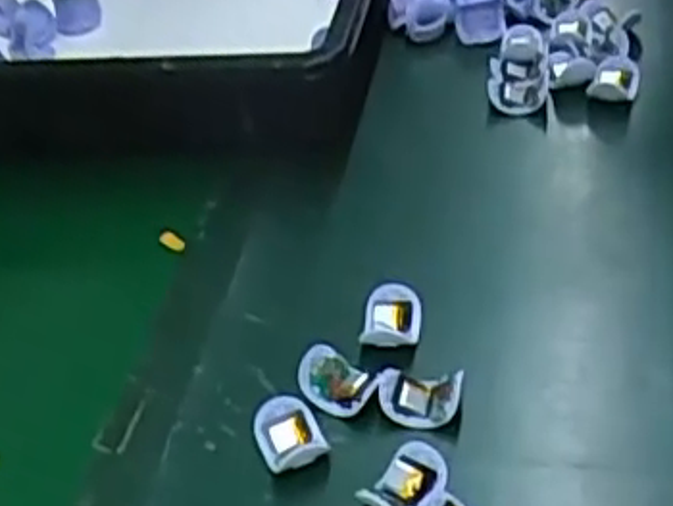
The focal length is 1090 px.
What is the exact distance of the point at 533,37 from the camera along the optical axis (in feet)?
2.656

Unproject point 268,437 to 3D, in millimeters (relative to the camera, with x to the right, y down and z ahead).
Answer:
(-34, 93, 548)

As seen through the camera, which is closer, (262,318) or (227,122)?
(262,318)

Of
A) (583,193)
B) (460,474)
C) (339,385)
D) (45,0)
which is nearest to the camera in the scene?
(460,474)

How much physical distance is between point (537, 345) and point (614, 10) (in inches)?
13.85

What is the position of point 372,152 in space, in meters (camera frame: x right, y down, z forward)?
(0.023, -0.065, 0.718)

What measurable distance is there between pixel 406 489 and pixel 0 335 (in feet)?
1.199

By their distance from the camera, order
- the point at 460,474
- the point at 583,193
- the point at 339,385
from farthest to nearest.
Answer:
the point at 583,193, the point at 339,385, the point at 460,474

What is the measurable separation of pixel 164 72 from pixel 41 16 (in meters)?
0.244

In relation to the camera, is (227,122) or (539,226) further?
(227,122)

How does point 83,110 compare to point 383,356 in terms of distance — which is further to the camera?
point 83,110

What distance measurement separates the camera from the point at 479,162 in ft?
2.393

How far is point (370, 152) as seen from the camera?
28.27 inches

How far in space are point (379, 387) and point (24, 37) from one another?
483 mm

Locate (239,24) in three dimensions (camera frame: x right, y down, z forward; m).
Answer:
(-0.086, -0.203, 0.991)

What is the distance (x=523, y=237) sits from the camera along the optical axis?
64.1cm

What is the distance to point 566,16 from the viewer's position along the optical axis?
823 mm

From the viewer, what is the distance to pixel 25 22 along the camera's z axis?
0.880 meters

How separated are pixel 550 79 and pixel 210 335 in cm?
31.4

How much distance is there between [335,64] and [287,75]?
31mm

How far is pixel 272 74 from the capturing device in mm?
692

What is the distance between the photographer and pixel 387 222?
25.89 inches

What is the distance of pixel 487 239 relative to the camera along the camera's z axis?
63.9 cm
